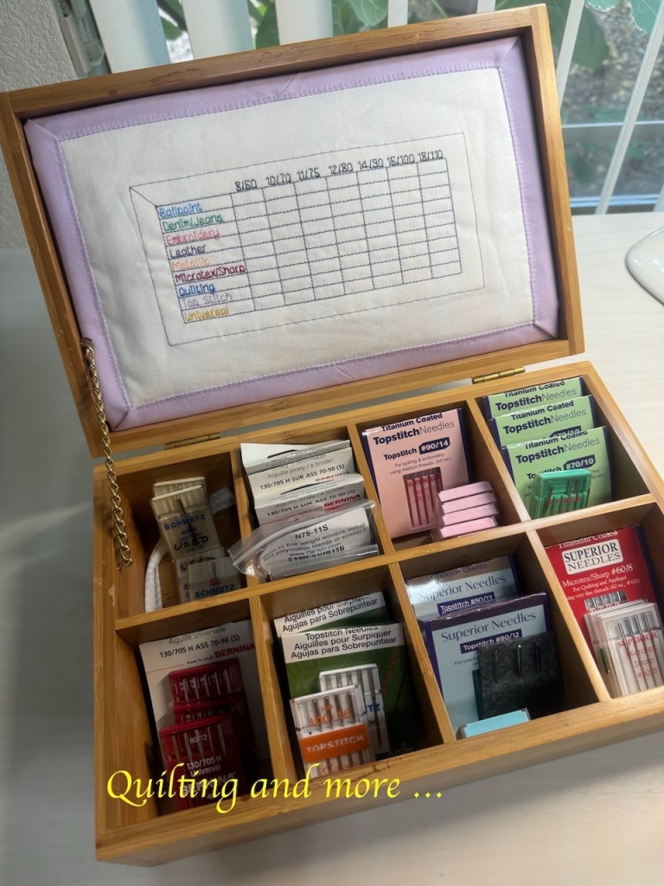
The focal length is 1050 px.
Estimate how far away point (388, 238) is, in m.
0.512
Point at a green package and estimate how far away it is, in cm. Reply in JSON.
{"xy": [358, 656], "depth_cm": 48.2}
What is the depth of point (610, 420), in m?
0.517
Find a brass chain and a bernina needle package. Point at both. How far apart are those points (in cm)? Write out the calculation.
Brass chain: pixel (111, 465), depth ≈ 50.7 cm
Bernina needle package: pixel (201, 683), depth ≈ 48.6 cm
Difference in the image plane ≈ 11.1 cm
Depth difference = 50.7 - 48.6 = 2.1 cm
Total distance = √(difference in the image plane² + depth difference²) = √(11.1² + 2.1²) = 11.3 cm
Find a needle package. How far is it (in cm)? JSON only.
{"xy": [306, 543], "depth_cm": 50.5}
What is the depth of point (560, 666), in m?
0.481
